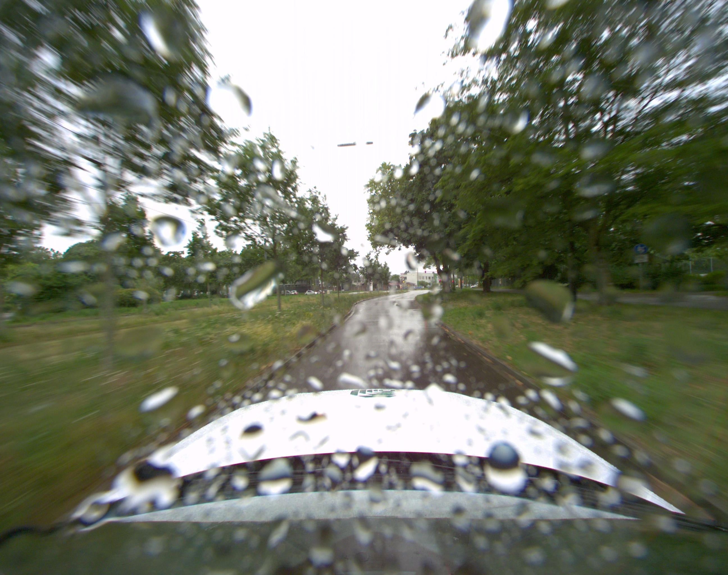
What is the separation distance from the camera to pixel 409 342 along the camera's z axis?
746cm

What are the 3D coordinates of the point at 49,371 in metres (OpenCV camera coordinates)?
(-4.78, 1.26, 4.07)

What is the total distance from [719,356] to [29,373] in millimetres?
9873

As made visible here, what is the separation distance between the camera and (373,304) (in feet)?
80.9

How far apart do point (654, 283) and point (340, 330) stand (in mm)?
18578

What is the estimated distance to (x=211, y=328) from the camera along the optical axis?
7.32 metres

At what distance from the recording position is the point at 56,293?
20.6 metres

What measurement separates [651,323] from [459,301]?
12318mm

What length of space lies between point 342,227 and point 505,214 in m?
10.5

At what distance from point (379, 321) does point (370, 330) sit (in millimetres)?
2829

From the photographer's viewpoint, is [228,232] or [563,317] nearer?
[563,317]

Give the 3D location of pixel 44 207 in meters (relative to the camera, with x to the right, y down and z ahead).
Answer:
(-4.35, -1.04, 3.65)

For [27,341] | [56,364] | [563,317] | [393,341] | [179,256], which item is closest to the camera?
[56,364]

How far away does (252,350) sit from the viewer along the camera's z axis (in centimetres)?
528

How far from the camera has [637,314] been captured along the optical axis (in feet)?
23.4

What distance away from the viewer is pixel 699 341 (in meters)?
4.58

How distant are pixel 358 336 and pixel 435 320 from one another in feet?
17.4

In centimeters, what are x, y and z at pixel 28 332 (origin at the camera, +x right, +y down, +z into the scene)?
(-1258, 169, 1005)

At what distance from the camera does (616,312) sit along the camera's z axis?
7.00m

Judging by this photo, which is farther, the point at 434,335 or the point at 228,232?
the point at 228,232

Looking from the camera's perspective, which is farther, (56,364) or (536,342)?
(536,342)

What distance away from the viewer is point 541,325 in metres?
7.54

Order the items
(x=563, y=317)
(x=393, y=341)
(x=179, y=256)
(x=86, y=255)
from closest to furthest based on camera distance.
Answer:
(x=393, y=341) → (x=563, y=317) → (x=86, y=255) → (x=179, y=256)
